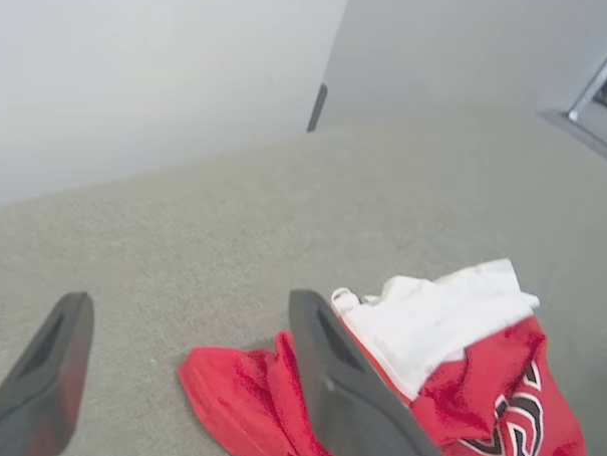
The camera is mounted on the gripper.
Please report the distance between the lens and the spot at pixel <206, 413>.
Estimated at 11.5 inches.
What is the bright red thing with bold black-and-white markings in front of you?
It is a piece of fabric, probably a garment.
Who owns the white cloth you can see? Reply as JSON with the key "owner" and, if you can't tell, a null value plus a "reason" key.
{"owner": null, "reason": "The photo doesn't show who owns the white cloth."}
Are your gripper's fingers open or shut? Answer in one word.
Open
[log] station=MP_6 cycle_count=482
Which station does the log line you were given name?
The log line names station MP_6.
